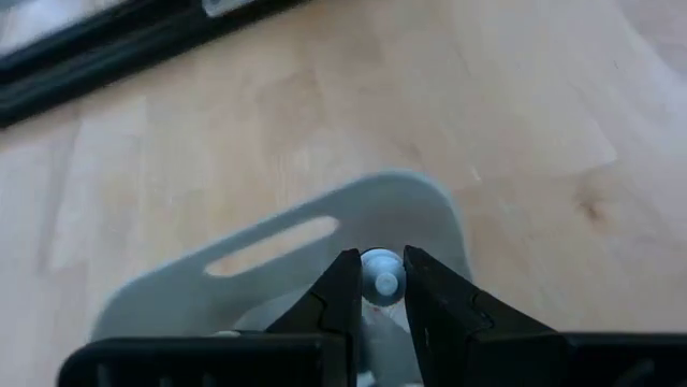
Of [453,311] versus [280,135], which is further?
[280,135]

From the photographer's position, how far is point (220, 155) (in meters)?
0.240

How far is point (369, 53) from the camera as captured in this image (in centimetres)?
23.9

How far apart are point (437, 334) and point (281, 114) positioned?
198 millimetres

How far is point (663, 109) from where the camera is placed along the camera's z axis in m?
0.175

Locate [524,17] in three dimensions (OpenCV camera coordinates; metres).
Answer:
(0.112, -0.113, 0.217)

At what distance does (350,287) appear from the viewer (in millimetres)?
76

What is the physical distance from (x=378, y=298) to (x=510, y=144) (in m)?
0.139

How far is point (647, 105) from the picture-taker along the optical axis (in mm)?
177

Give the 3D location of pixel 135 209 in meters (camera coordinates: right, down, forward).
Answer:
(-0.148, 0.008, 0.243)

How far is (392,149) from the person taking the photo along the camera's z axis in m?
0.207

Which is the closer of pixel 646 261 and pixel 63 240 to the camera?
pixel 646 261

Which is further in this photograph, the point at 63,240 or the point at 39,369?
the point at 63,240

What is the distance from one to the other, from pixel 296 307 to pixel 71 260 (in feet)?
0.829

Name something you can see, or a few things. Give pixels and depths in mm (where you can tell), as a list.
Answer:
- small food coloring bottle (381, 274): 90 mm
- translucent tray (429, 210)

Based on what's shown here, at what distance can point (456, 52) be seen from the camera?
220 millimetres

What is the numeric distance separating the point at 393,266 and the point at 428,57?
0.177 metres

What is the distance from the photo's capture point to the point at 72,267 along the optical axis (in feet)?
0.782
